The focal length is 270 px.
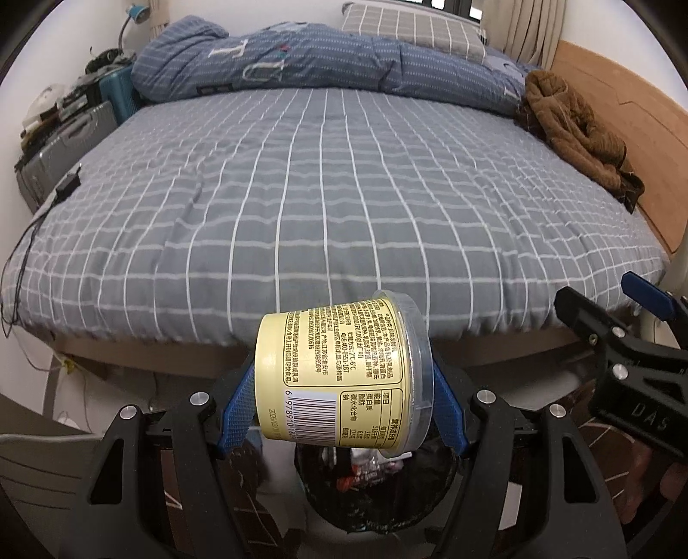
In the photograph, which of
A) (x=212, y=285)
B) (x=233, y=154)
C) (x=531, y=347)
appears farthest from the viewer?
(x=531, y=347)

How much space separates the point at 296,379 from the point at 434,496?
1.397 feet

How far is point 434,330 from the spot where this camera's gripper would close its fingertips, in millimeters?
152

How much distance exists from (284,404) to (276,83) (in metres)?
0.97

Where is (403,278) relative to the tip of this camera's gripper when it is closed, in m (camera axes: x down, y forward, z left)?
(-0.039, 0.115, -0.058)

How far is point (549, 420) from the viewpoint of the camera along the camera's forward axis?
55 millimetres

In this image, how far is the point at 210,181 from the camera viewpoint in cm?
31.9

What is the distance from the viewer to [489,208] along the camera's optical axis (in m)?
0.32

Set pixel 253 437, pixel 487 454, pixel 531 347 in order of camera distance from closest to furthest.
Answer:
pixel 487 454 → pixel 531 347 → pixel 253 437

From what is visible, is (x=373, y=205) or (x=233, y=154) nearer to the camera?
(x=373, y=205)

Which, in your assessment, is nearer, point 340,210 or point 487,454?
point 487,454

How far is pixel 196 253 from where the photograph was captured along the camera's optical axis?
9.48 inches

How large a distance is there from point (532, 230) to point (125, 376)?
1.10m

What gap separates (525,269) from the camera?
0.885 ft

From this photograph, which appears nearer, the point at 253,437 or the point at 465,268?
the point at 465,268

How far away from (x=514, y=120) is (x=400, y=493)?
133.1 centimetres

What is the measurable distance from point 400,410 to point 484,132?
2.585 feet

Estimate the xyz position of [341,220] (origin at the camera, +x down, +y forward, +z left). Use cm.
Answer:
(-6.6, 27.7, 0.1)

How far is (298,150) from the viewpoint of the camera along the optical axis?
1.265 ft

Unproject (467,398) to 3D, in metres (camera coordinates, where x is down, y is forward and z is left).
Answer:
(0.038, 0.075, -0.042)

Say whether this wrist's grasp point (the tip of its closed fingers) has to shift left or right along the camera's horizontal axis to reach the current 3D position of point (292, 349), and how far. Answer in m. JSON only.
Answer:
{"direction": "left", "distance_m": 0.019}

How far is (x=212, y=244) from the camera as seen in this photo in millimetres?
247

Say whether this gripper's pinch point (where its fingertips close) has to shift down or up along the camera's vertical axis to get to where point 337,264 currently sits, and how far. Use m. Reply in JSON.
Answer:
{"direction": "up", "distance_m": 0.051}

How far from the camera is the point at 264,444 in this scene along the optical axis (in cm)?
56.0

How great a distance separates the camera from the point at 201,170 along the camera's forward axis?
337 mm

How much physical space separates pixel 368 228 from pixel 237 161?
0.24 metres

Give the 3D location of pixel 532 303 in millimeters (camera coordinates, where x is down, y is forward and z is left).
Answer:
(26, 262, -234)
